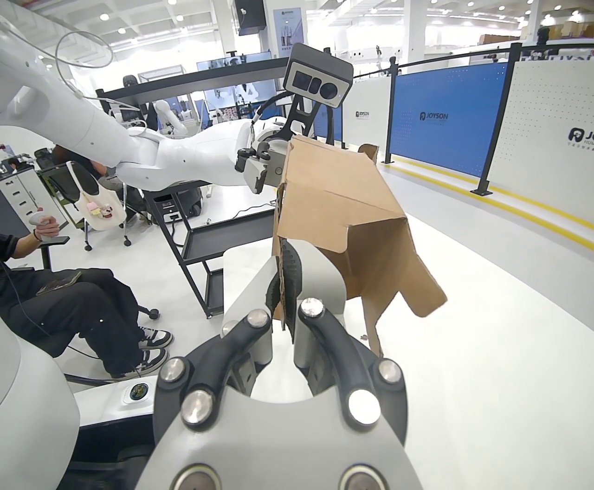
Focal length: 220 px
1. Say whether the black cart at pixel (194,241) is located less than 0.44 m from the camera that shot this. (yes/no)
no
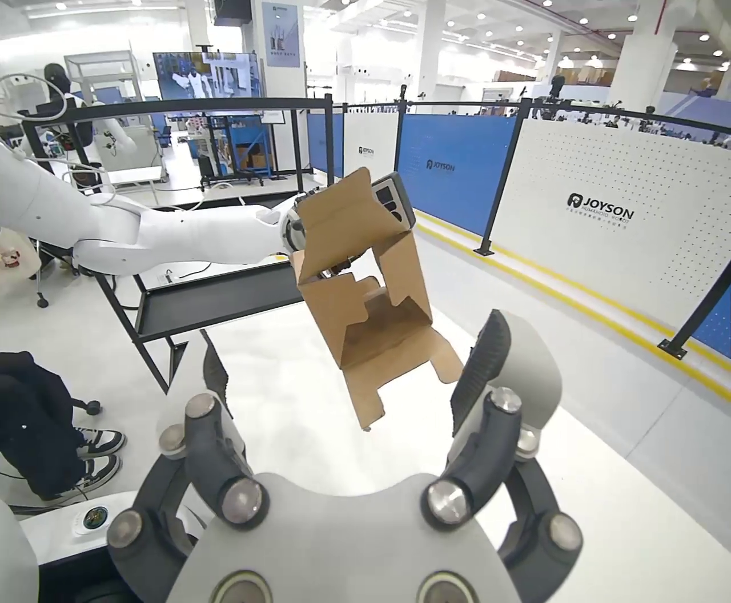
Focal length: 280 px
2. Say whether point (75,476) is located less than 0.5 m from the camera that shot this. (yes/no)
no
